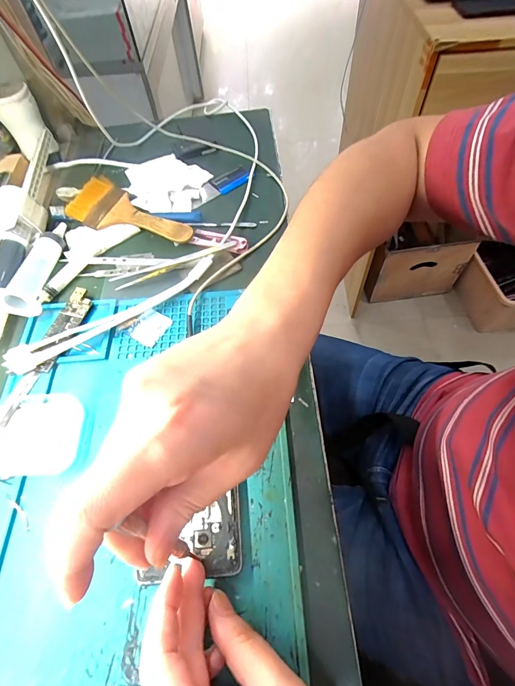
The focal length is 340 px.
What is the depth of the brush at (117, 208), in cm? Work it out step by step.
Opposite edges: (83, 185), (184, 243)
Actual size across the line of sight ~ 13.7 cm
Size in the image = sqrt((184 - 83)**2 + (243 - 185)**2) = 116 px
Depth = focal length * actual size / size in the image = 340 * 13.7 / 116 = 40.2 cm
